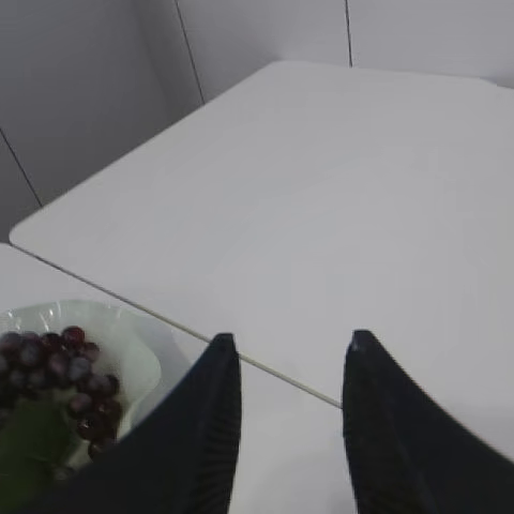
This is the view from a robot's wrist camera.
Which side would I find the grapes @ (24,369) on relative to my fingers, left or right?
left

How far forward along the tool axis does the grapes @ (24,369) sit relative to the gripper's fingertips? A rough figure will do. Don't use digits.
twenty-five centimetres

